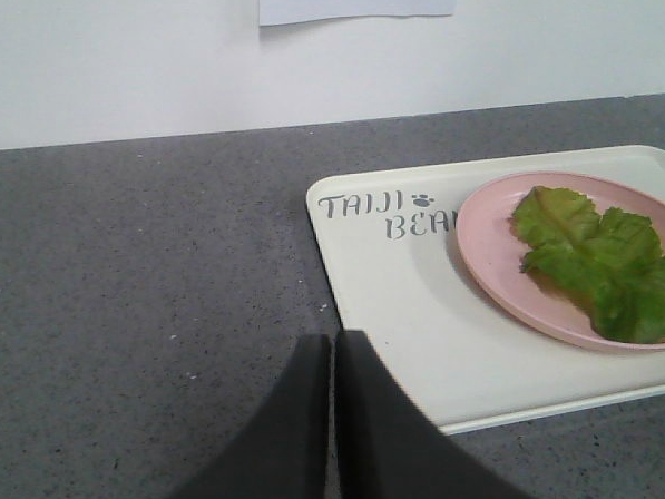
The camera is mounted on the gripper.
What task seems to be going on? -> Moving food to or from a plate
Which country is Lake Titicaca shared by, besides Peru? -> Bolivia
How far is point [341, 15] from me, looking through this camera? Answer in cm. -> 54.0cm.
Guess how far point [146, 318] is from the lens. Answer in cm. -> 39.6cm.
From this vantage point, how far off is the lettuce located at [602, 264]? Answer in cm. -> 43.1cm.
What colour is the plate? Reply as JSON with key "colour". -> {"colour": "pink"}
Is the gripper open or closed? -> The gripper's dark fingers look closed, with only a thin gap between them.
